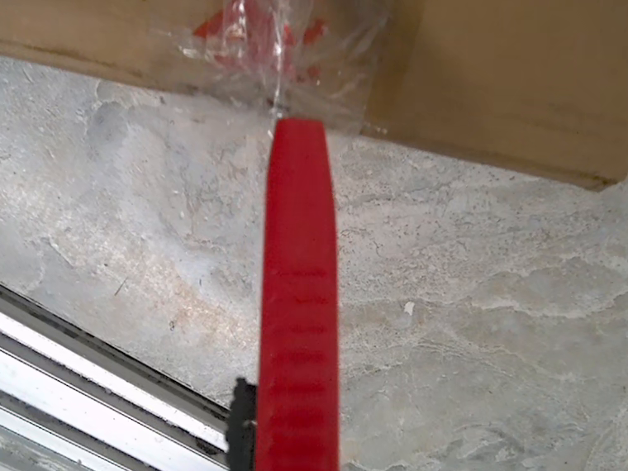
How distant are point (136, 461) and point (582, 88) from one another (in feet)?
0.91

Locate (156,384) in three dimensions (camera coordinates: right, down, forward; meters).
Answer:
(-0.089, 0.080, 0.299)

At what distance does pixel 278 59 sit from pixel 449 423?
25.4 centimetres

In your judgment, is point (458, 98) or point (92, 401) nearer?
point (458, 98)

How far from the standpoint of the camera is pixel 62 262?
0.883 ft

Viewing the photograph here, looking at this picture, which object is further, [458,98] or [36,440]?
[36,440]

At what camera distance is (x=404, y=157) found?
283 mm

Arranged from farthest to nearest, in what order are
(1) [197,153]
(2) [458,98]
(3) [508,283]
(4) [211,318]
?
(3) [508,283]
(4) [211,318]
(1) [197,153]
(2) [458,98]

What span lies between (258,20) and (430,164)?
16.5 cm

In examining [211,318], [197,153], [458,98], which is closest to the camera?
[458,98]

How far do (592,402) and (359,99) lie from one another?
281 millimetres

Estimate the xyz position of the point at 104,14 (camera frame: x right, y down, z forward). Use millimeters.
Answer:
(-49, -46, 135)

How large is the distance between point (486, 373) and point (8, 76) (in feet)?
0.92

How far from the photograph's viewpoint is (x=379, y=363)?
0.31 metres

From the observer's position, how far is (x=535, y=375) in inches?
12.91

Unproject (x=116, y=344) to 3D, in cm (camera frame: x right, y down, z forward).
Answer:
(-10.5, 5.6, 28.4)

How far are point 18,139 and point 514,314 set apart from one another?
0.27 meters

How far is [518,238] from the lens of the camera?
303mm

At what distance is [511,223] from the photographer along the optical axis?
0.986 ft

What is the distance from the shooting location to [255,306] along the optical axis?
0.29 meters

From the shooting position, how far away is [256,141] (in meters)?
0.27

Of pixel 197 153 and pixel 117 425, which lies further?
pixel 117 425

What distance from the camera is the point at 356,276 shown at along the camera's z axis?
29.5 cm
